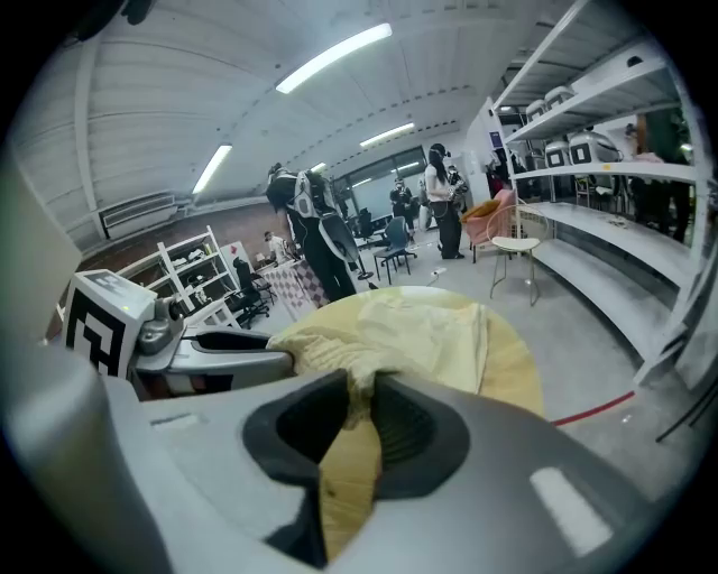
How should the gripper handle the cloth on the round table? Pinch it gently by an edge and lift slowly so it doesn't bunch up or drag other things along.
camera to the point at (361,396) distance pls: 0.10 m, roughly.
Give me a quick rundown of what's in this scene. It's a wrist view over a round yellowish table with a pale yellow cloth on it, and a second gripper with a black-and-white marker on the left. Behind that is a workshop-like room with several people, some chairs, and white shelving on both sides. Long ceiling lights run overhead.
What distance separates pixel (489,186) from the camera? Estimated at 3.56 m.
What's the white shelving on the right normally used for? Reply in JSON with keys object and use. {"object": "white shelving", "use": "storing and organizing items"}
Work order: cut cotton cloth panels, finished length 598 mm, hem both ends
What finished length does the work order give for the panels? 598 mm
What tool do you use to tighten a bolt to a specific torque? A torque wrench
